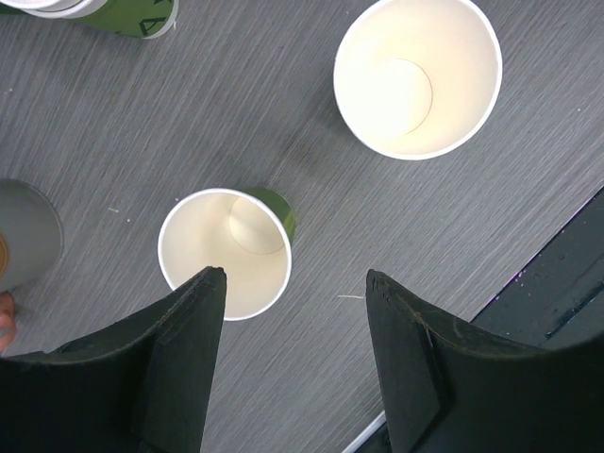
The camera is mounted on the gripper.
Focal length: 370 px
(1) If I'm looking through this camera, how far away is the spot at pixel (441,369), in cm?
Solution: Roughly 7.1 centimetres.
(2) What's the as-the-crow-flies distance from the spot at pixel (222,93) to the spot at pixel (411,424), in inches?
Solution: Roughly 11.8 inches.
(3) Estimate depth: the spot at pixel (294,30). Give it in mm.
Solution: Roughly 302 millimetres.
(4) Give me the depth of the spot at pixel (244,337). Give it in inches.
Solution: Roughly 14.7 inches.
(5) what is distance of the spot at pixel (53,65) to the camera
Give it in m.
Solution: Roughly 0.334 metres.
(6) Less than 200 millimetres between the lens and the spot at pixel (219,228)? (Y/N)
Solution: N.
